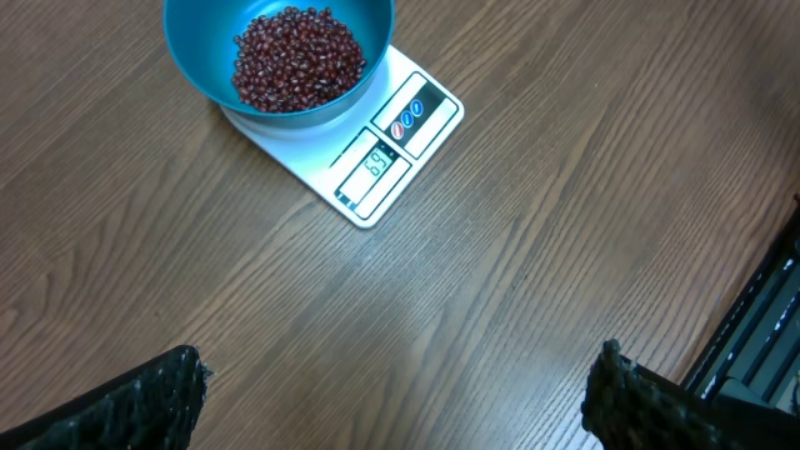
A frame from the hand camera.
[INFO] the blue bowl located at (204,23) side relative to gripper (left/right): Left
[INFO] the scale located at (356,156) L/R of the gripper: Left
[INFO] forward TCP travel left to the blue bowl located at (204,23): 28.9 cm
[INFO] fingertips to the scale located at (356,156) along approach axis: 28.2 cm
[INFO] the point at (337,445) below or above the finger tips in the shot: Below
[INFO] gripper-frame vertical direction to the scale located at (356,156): Down
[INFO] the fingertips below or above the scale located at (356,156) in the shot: Below
